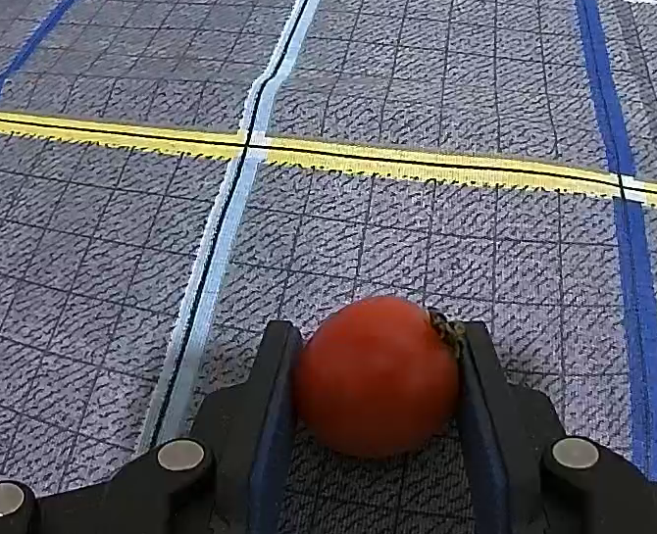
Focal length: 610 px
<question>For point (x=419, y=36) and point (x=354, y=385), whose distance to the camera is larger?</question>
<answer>point (x=419, y=36)</answer>
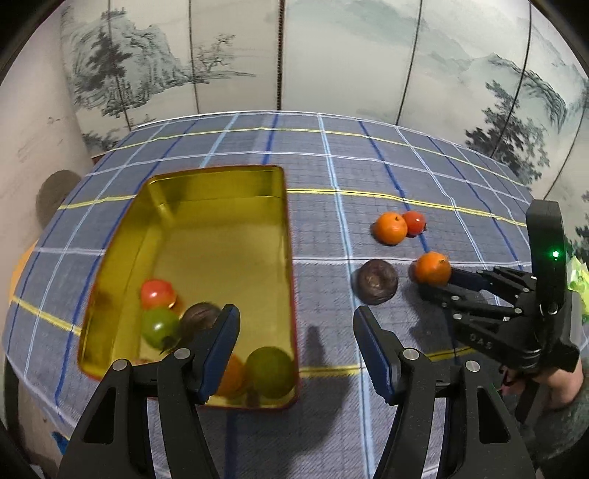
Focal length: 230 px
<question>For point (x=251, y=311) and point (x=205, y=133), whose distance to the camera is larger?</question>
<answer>point (x=205, y=133)</answer>
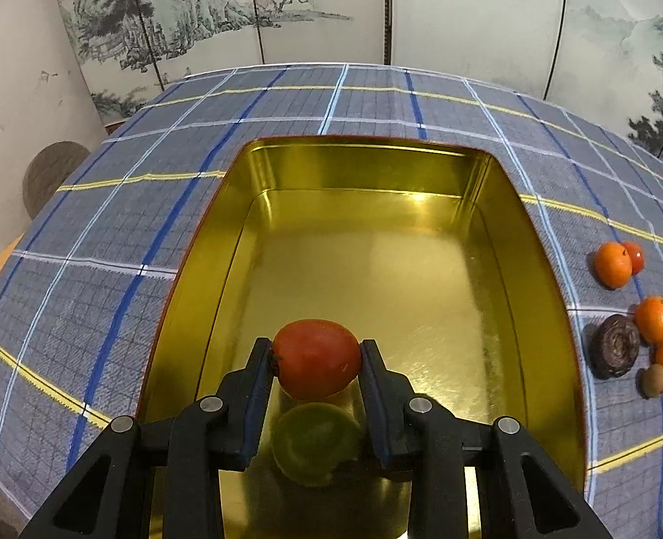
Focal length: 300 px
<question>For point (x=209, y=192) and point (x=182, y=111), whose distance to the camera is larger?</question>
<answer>point (x=182, y=111)</answer>
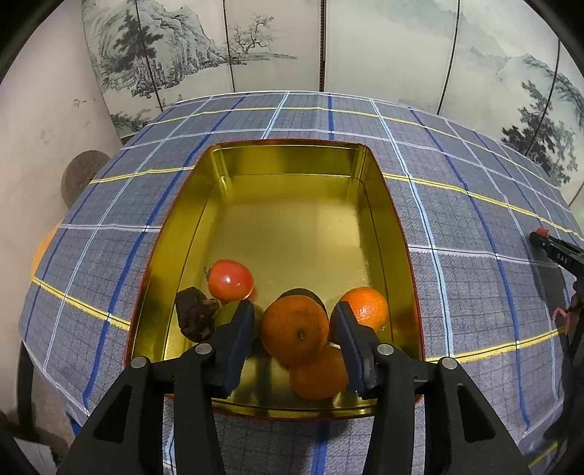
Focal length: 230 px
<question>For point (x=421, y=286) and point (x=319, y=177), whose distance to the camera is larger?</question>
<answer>point (x=319, y=177)</answer>
